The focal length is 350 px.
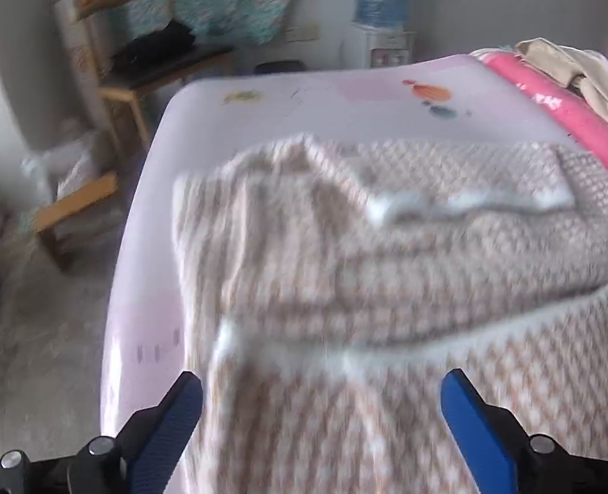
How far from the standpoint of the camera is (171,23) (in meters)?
1.034

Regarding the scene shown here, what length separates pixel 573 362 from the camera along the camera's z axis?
0.158 meters

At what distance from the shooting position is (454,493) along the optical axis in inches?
5.33

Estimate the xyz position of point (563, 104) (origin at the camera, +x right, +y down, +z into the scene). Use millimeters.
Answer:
(434, -260, 439)

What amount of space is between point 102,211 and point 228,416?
3.242ft

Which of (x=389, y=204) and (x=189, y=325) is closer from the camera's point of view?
(x=189, y=325)

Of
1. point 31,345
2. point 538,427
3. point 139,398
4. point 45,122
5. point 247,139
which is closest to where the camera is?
point 538,427

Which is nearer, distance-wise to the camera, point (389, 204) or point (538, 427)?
point (538, 427)

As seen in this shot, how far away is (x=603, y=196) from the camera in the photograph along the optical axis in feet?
0.909

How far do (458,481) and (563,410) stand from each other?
7.4cm

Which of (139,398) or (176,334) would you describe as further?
(176,334)

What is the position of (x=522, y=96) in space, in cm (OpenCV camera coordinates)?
(35.7, -26.3, 46.3)

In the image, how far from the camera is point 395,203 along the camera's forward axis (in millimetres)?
249

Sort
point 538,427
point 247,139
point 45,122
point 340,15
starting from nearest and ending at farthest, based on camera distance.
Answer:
1. point 538,427
2. point 247,139
3. point 45,122
4. point 340,15

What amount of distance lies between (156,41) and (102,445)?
4.028 feet

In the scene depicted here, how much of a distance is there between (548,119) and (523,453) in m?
0.537

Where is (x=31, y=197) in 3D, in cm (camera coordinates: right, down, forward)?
(-109.6, -23.3, 108.5)

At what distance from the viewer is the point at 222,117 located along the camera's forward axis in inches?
17.76

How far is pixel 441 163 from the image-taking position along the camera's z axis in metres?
0.288

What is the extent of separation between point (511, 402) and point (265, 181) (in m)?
0.234

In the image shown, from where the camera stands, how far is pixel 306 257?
0.227 metres

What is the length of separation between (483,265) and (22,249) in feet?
4.675

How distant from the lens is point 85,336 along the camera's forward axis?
76.2cm
